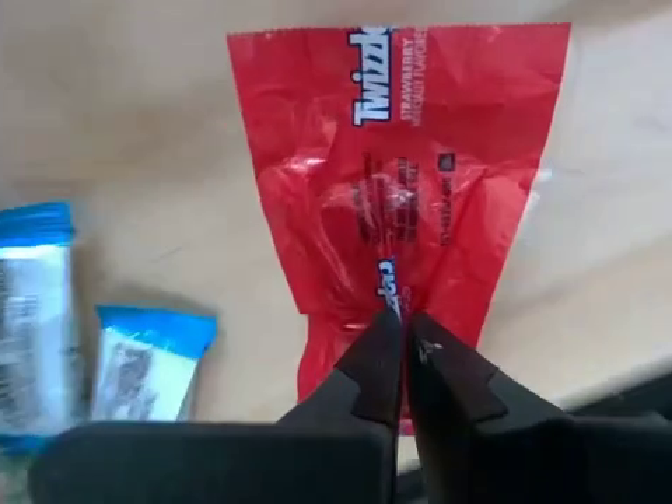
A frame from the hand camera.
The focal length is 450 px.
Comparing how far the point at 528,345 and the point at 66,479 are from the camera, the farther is the point at 528,345.
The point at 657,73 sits 11 centimeters from the camera.
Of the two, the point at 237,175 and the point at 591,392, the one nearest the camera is the point at 237,175.
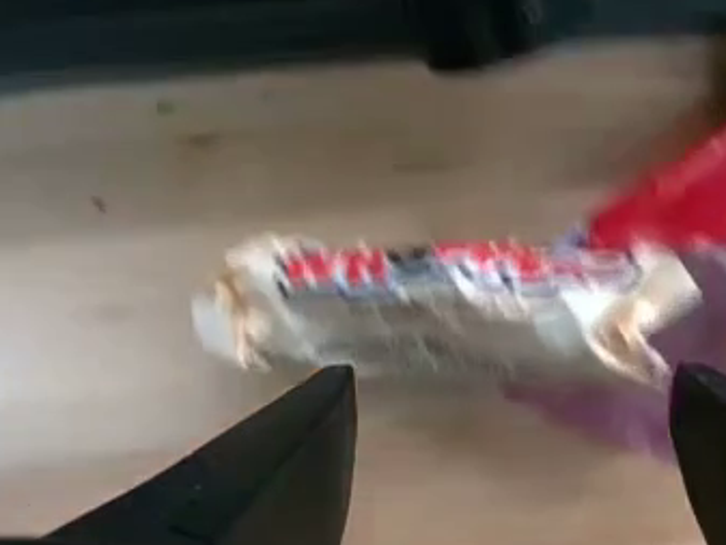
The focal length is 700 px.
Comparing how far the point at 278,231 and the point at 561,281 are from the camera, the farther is the point at 278,231.
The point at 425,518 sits 13 centimeters from the camera.
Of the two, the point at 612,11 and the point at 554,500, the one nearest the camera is the point at 612,11.
